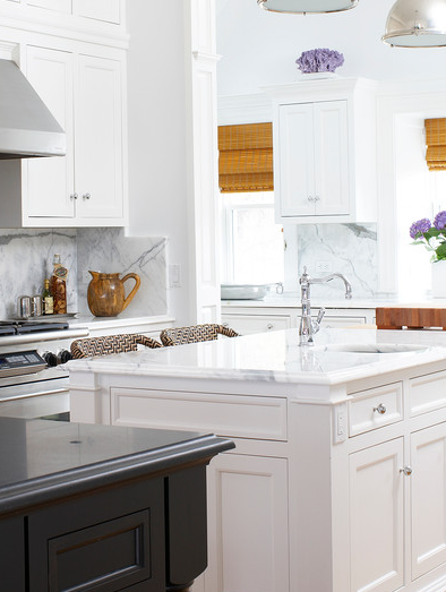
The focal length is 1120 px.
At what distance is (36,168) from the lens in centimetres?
527

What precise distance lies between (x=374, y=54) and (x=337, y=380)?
4.42 metres

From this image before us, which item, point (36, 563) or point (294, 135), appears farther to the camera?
point (294, 135)

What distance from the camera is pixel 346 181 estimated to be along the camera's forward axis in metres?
6.94

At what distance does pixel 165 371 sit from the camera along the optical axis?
346 cm

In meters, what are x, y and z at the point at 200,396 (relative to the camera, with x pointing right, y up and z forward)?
(-0.07, -0.31, 3.43)

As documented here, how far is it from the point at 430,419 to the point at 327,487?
0.73m

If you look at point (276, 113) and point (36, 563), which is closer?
point (36, 563)

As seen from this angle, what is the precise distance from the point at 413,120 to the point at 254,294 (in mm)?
1531

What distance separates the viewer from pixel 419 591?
3.68 m

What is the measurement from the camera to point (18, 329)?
4.72 metres

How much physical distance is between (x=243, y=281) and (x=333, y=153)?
1345 millimetres

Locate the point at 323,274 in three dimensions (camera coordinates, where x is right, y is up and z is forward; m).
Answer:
(0.66, 0.14, 7.40)

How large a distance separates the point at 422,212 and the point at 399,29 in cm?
331

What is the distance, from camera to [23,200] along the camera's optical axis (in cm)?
520

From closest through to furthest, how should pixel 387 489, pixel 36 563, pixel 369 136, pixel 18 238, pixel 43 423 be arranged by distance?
pixel 36 563
pixel 43 423
pixel 387 489
pixel 18 238
pixel 369 136

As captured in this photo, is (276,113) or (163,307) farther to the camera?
(276,113)

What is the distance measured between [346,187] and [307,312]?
9.70 feet

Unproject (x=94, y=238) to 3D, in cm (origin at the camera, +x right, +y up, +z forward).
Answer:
(-69, 31, 596)

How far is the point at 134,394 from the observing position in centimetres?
358

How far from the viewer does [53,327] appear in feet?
16.0

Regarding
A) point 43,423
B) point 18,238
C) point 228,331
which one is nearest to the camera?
point 43,423

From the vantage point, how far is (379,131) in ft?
23.2
